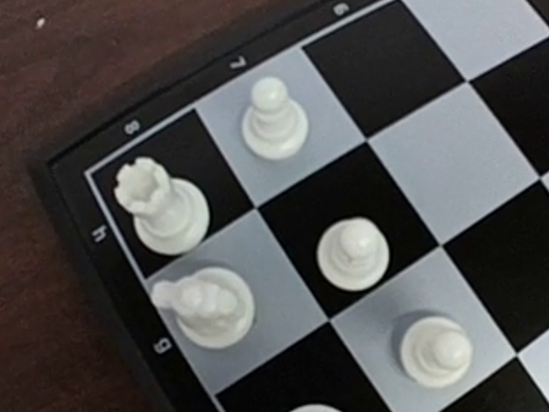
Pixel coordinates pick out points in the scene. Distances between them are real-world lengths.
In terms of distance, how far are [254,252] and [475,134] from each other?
0.204 feet

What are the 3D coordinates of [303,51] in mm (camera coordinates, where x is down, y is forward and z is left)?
(-40, 152, -7)

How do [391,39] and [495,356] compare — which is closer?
[495,356]

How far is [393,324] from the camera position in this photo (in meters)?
0.131

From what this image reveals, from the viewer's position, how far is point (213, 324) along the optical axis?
0.119m

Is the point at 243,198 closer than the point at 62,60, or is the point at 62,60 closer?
the point at 243,198

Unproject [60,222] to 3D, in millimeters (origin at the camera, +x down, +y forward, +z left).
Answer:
(4, 147, 55)

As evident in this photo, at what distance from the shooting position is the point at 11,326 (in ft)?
0.516

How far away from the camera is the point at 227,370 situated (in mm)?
132

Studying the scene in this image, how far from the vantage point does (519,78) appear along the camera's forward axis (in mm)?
145

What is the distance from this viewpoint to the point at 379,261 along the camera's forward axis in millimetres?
131

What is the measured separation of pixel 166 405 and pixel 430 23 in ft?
0.387

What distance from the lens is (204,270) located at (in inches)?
5.31

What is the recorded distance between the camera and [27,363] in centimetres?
15.4

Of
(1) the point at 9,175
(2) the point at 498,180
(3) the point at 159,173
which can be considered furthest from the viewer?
(1) the point at 9,175

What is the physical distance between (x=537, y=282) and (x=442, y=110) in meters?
0.049

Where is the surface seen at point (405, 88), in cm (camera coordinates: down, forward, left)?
(-3.0, 14.7, -3.3)

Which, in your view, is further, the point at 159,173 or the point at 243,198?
the point at 243,198

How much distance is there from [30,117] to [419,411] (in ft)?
0.459

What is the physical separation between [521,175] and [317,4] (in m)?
0.071

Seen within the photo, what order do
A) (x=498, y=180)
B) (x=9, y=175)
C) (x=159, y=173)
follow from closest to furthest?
(x=159, y=173) → (x=498, y=180) → (x=9, y=175)

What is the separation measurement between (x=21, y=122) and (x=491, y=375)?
15.2 centimetres

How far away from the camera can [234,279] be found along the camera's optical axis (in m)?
0.132
